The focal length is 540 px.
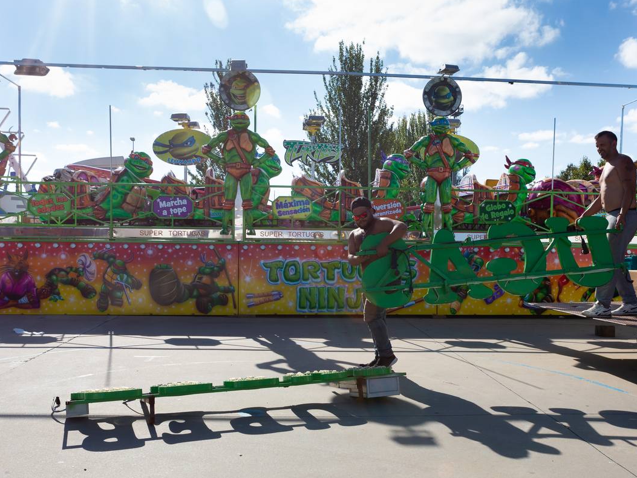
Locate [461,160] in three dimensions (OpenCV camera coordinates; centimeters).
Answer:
(315, -173, 1162)

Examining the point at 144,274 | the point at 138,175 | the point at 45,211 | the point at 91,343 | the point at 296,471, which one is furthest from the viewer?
the point at 138,175

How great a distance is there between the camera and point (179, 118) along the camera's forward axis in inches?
851

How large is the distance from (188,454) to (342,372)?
1774mm

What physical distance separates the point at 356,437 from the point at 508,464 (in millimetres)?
1160

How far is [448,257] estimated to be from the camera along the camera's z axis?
17.0 ft

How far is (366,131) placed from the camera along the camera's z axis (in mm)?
30552

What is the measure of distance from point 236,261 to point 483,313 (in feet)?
17.1

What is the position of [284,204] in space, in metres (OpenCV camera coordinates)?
(-0.86, -0.87, 13.60)

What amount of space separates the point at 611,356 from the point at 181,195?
37.4 ft

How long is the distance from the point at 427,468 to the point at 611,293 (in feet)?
11.4

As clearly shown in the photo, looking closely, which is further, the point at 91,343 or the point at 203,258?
the point at 203,258

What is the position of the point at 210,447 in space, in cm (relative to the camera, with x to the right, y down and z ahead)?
(-79, 154, 406)

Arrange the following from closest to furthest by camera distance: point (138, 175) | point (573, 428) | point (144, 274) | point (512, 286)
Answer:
point (573, 428) → point (512, 286) → point (144, 274) → point (138, 175)

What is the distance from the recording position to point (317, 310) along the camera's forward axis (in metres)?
11.0

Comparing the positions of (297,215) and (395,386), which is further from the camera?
(297,215)

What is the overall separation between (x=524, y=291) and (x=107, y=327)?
724 centimetres

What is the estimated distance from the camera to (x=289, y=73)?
1286cm

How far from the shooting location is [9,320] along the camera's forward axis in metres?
10.3

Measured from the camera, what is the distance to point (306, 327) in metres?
9.82

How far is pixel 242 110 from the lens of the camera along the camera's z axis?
1154 centimetres

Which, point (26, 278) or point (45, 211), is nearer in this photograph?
point (26, 278)

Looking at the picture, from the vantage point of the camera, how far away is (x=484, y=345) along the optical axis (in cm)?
819
